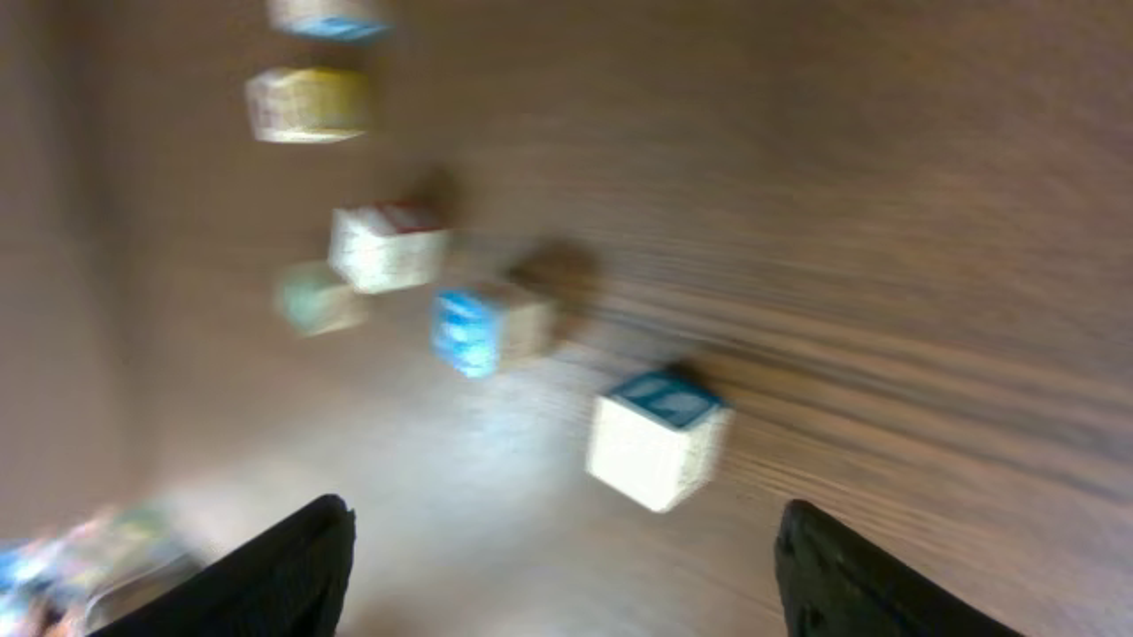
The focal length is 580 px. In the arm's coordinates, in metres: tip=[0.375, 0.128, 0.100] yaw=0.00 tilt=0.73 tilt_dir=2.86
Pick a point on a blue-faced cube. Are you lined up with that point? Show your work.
Blue-faced cube: at (662, 418)
Going straight down, the gripper lands at: (792, 369)
Gap right in the image ≈ -0.029 m
Gap up in the image ≈ -0.017 m
Image right, in the arm's axes = (cos(yaw), sin(yaw)) = (cos(0.00), sin(0.00)) = (1.000, 0.000)
Image up, in the arm's axes = (-sin(yaw), cos(yaw)) = (0.000, 1.000)
Move = gap right × image right + gap up × image up = -0.029 × (1.000, 0.000) + (-0.017) × (0.000, 1.000) = (-0.029, -0.017) m
New position = tip + move = (0.375, 0.128) + (-0.029, -0.017) = (0.346, 0.111) m
Distance to move = √((-0.029)² + (-0.017)²) = 0.034 m
Lined up (within 0.02 m)? 0.034 ≥ 0.02, so no
